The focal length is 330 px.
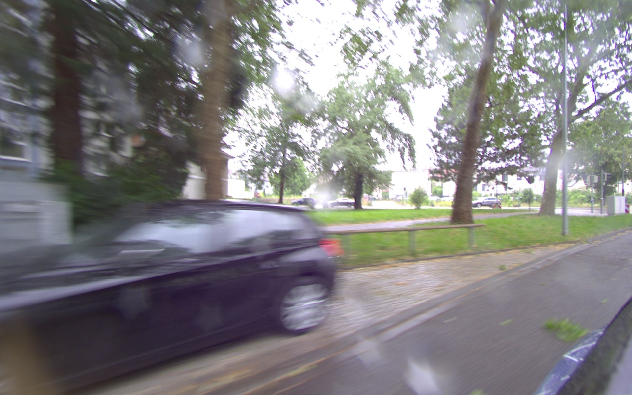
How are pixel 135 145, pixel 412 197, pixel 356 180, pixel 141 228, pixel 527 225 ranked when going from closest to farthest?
1. pixel 141 228
2. pixel 527 225
3. pixel 135 145
4. pixel 412 197
5. pixel 356 180

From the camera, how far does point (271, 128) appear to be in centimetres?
3838

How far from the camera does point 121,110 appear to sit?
1239 centimetres

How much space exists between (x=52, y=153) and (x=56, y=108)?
56.6 inches

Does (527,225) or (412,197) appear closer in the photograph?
(527,225)

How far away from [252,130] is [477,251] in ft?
115

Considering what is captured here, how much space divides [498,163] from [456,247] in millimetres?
24985

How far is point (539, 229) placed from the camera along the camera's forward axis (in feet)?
38.9

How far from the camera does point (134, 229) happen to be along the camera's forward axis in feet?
8.92

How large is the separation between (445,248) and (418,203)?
82.7 feet

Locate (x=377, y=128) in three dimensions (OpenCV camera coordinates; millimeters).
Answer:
(7097, -6815, 35445)

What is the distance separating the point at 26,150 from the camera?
17.1 metres

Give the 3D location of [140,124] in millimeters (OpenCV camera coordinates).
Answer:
(-6043, -2334, 11507)

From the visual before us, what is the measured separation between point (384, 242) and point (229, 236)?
539cm

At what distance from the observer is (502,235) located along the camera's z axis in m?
10.3

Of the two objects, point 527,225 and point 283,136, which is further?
point 283,136

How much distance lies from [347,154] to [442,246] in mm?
20686

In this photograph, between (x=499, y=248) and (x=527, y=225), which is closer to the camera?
(x=499, y=248)

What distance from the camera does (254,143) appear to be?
37928mm

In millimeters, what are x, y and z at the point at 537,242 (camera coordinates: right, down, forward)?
(6472, 1354, 9365)

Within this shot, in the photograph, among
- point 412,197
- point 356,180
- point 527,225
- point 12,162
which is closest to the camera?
point 527,225

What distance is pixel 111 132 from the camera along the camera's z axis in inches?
544

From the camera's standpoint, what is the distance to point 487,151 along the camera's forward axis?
1146 inches
